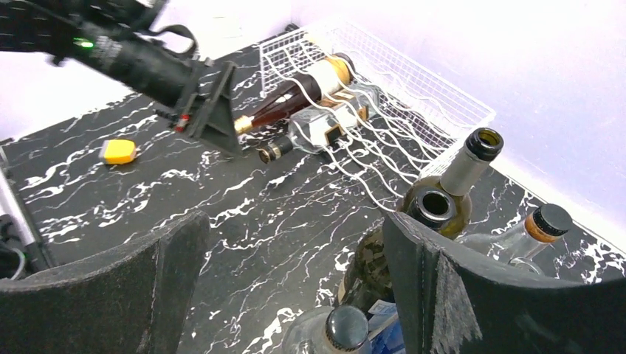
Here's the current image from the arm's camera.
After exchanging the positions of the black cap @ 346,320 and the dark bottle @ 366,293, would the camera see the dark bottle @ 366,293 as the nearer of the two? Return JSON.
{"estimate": "yes"}
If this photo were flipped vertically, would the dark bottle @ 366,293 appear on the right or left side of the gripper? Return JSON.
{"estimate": "right"}
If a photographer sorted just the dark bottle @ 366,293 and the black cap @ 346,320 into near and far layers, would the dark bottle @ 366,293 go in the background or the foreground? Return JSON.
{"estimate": "the background"}
